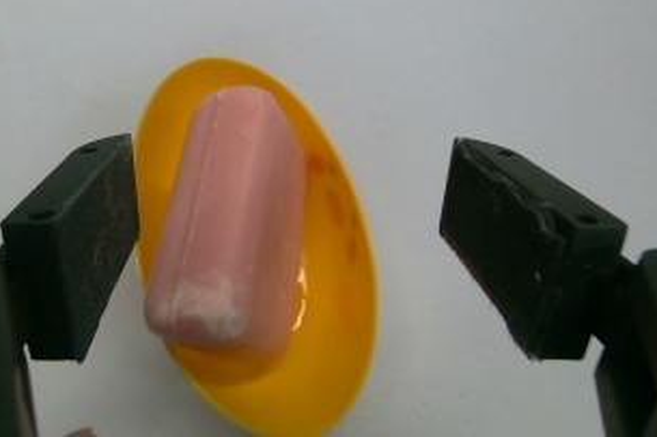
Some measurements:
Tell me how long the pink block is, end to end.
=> 7.2 cm
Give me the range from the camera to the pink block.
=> 11.3 cm
